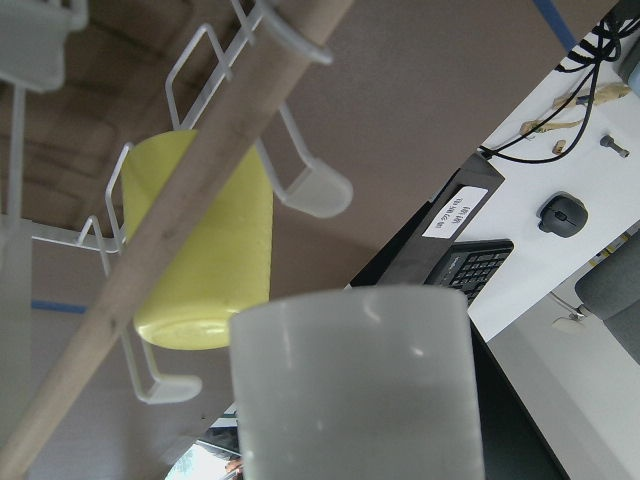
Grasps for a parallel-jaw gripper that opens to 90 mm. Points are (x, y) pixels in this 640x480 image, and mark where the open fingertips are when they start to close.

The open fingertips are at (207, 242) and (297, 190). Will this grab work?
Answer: No

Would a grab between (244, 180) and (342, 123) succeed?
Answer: Yes

